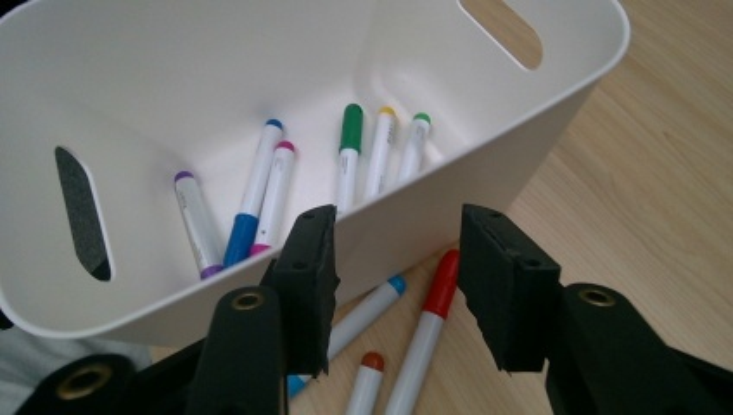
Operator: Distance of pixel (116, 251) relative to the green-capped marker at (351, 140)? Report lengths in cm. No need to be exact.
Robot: 17
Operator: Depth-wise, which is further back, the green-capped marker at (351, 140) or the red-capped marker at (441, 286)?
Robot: green-capped marker
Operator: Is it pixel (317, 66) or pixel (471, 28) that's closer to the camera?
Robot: pixel (471, 28)
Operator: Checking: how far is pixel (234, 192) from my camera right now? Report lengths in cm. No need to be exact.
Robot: 29
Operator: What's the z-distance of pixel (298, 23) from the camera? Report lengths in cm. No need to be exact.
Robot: 26
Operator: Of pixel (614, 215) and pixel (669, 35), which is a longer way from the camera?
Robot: pixel (669, 35)
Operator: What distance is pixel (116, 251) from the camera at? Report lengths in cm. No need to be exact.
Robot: 19
